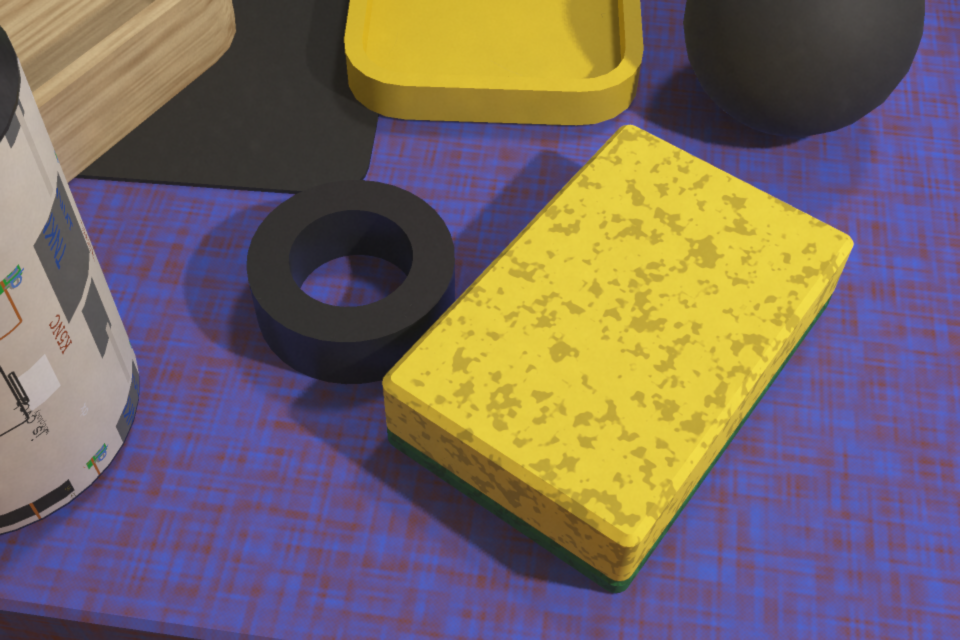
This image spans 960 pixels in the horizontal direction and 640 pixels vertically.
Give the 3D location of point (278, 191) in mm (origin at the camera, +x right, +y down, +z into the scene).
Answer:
(-58, -37, 343)

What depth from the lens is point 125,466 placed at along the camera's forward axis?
0.290 meters

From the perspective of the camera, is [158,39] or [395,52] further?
[395,52]

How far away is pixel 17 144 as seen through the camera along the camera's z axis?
0.706ft

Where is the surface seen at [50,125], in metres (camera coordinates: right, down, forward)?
(-0.118, -0.053, 0.325)

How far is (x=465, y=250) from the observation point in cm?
33.2

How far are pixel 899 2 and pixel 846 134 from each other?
0.055 m

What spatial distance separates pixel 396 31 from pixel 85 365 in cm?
16.7

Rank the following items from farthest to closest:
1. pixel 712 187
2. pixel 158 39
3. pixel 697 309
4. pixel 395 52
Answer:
pixel 395 52, pixel 158 39, pixel 712 187, pixel 697 309

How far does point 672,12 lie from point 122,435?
0.225 meters

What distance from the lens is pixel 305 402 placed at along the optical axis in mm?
302

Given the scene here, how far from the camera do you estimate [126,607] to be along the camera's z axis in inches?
10.61

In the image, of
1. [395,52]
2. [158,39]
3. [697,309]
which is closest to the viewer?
[697,309]

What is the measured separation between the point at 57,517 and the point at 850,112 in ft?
0.764

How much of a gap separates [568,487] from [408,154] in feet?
0.441

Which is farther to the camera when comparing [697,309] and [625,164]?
[625,164]

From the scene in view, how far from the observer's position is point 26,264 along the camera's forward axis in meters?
0.227

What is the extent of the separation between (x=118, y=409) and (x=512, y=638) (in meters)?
0.107

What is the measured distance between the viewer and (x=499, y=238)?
33.5 cm

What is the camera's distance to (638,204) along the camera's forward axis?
306mm

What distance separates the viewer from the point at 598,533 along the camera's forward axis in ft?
0.837

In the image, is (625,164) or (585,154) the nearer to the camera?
(625,164)

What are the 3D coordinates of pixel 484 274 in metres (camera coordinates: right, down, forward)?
(0.001, -0.011, 0.293)
